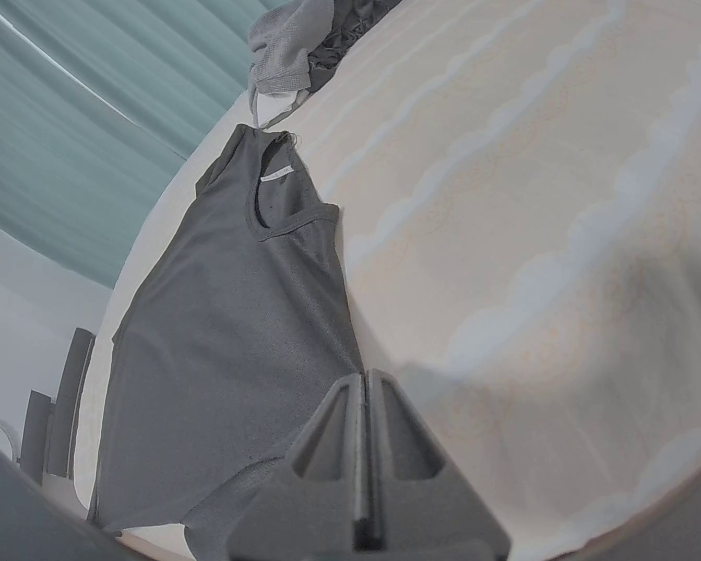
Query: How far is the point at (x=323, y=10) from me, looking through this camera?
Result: I'd say 0.282 meters.
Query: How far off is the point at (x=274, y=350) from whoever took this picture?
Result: 0.154 meters or so.
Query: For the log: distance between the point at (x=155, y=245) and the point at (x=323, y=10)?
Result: I'd say 0.683 meters.
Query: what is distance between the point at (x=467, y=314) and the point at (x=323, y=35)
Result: I'd say 0.446 meters.
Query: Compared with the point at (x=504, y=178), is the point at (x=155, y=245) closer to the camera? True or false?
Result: False.
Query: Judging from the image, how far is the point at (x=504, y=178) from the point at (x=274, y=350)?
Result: Around 0.150 meters.
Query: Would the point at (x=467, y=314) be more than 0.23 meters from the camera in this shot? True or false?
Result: False.
